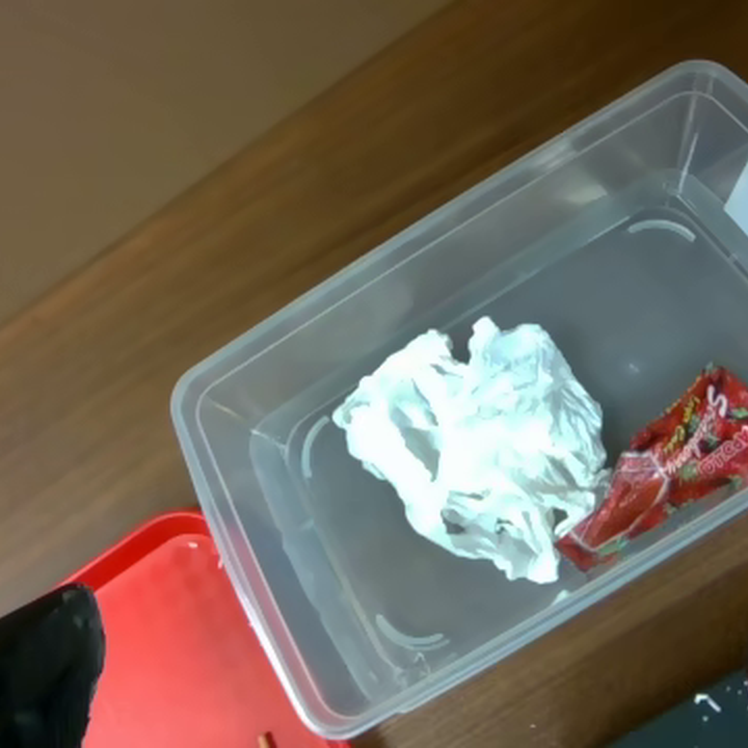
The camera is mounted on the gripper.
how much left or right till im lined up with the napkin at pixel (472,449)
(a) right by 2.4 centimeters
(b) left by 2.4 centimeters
(a) right by 2.4 centimeters
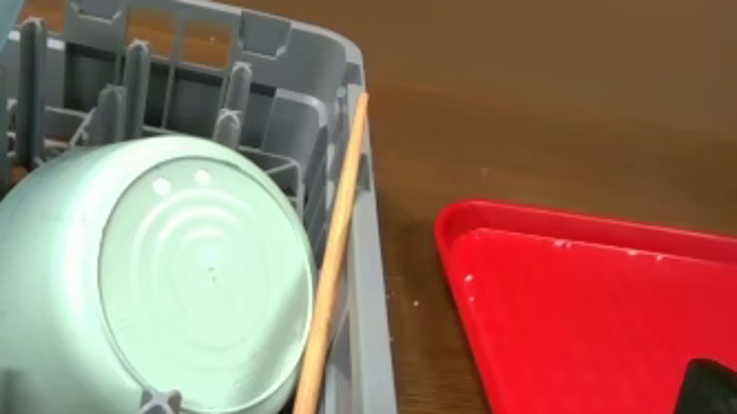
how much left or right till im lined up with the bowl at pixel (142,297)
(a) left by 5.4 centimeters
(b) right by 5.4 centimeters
(a) left by 5.4 centimeters
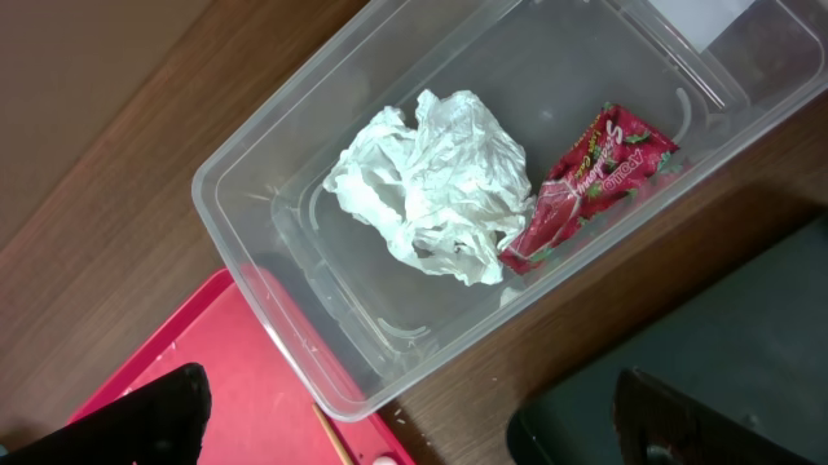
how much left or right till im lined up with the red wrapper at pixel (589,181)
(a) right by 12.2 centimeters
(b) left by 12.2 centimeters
(a) right by 12.2 centimeters
